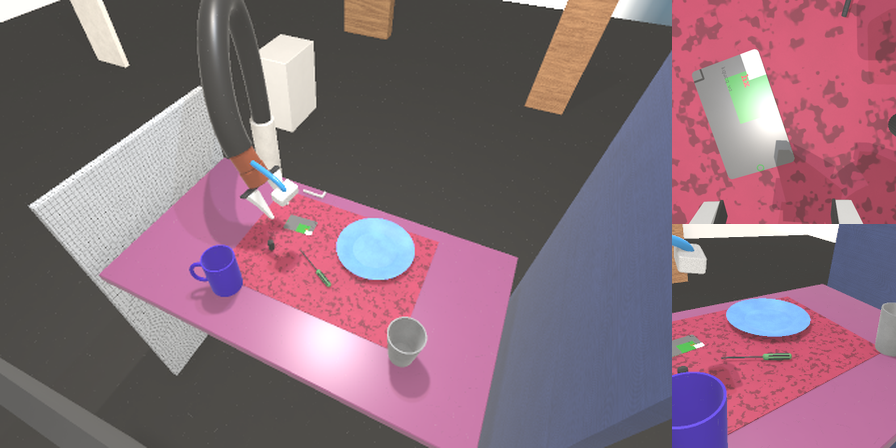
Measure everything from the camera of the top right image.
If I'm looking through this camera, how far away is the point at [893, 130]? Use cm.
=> 16 cm, roughly.
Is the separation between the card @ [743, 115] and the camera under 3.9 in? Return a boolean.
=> false
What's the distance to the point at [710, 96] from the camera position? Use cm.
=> The camera is 19 cm from the point at [710, 96].
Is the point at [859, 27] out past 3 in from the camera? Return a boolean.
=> true
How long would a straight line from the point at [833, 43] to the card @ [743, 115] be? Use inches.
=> ~3 in
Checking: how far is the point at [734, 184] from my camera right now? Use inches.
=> Around 8 in.
